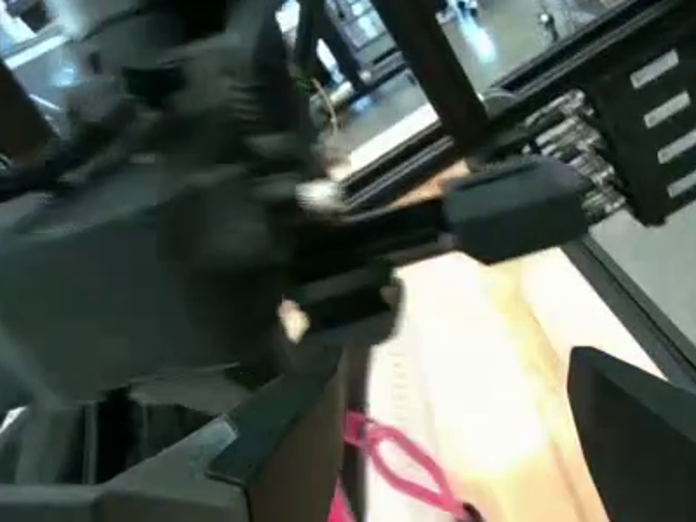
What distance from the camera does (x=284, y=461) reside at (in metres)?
0.07

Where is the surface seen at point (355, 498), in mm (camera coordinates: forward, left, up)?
(174, -3, -74)

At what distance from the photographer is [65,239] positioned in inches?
3.70

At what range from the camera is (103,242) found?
0.09 m

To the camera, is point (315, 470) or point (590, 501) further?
point (590, 501)

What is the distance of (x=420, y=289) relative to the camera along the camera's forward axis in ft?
1.39

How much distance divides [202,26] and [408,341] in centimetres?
28.0

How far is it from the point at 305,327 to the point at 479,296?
0.24 metres

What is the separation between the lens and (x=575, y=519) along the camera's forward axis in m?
0.23

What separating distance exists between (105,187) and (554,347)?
10.44 inches

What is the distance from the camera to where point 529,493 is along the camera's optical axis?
0.823 feet

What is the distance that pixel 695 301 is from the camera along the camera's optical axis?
3.979ft

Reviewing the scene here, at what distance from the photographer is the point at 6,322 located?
10.2cm

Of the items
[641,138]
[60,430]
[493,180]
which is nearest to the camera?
[493,180]

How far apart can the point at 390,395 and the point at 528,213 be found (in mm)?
246

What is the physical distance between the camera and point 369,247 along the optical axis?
156 mm

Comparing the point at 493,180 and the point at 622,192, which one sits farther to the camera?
the point at 622,192

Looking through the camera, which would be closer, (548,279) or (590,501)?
(590,501)

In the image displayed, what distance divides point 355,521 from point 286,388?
0.11 meters

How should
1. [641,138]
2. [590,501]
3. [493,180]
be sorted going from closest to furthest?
[493,180] < [590,501] < [641,138]

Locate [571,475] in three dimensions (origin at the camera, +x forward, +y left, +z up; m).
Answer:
(0.245, -0.102, -0.098)

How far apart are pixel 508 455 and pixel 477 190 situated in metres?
0.18

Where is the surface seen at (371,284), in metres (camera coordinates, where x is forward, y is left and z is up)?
(0.157, -0.007, -0.007)
